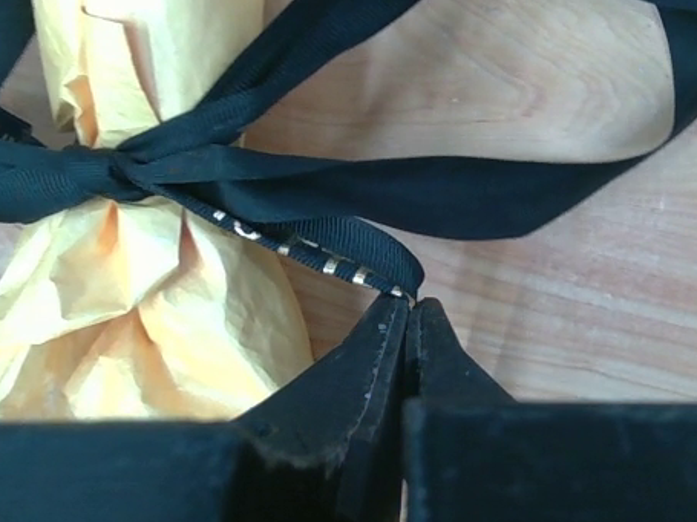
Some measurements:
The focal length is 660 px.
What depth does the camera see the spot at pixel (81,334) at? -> The depth is 158 mm.
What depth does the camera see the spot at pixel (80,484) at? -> The depth is 35 mm.
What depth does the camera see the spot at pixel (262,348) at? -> The depth is 156 mm.
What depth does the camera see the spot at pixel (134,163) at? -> The depth is 140 mm.
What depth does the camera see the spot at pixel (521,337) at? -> The depth is 184 mm.
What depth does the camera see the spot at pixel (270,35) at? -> The depth is 138 mm.
